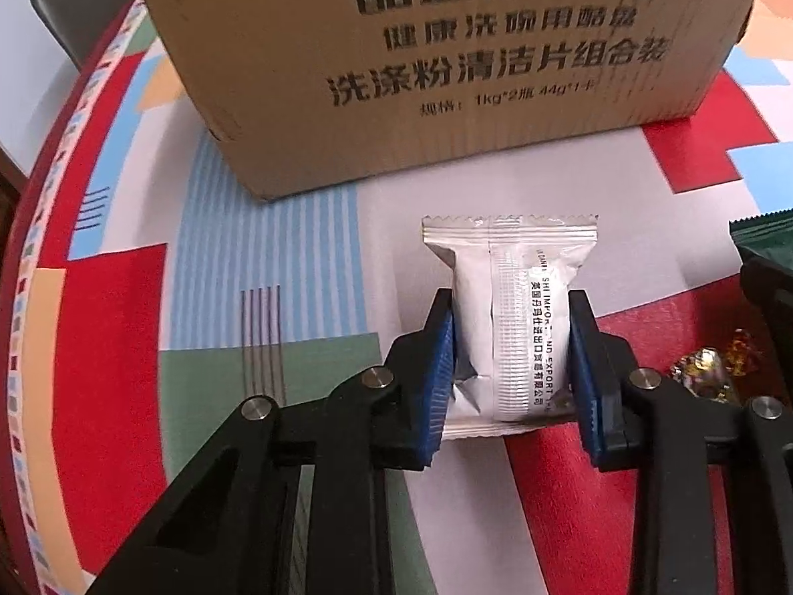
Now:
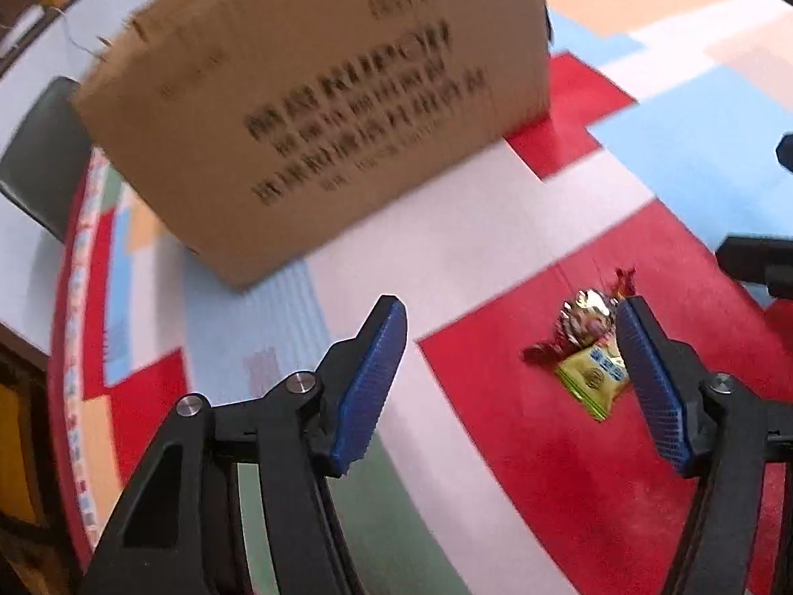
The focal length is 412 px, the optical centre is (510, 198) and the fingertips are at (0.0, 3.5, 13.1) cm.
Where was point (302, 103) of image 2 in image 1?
out of view
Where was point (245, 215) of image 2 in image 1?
[303, 109]
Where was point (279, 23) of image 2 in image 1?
out of view
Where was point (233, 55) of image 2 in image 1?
out of view
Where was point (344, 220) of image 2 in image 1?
[427, 156]
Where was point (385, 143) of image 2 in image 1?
[523, 81]
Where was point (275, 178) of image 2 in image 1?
[365, 75]
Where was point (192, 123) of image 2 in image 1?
out of view
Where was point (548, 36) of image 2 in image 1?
[739, 33]
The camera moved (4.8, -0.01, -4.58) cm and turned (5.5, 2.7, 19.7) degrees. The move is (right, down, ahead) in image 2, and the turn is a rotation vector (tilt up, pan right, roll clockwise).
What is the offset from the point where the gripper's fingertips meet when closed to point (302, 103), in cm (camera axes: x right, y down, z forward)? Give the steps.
Match in image 1: out of view, so can't triangulate
Depth by eye ≈ 15.8 cm
Right of the camera ≈ -9.0 cm
Down from the camera ≈ -4.1 cm
Offset = (right, down, depth) - fingertips = (-9.0, -4.1, 15.8) - (0.0, 3.5, 13.1) = (-9.0, -7.6, 2.7) cm
Is that point where the fingertips would close? no
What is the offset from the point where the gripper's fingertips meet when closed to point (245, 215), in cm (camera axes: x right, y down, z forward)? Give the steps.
Match in image 1: (303, 109)
Lens distortion: too large to triangulate
Depth by eye ≈ 17.2 cm
Right of the camera ≈ -13.0 cm
Down from the camera ≈ 0.8 cm
Offset = (right, down, depth) - fingertips = (-13.0, 0.8, 17.2) - (0.0, 3.5, 13.1) = (-13.0, -2.7, 4.1) cm
Is that point where the fingertips would close? no
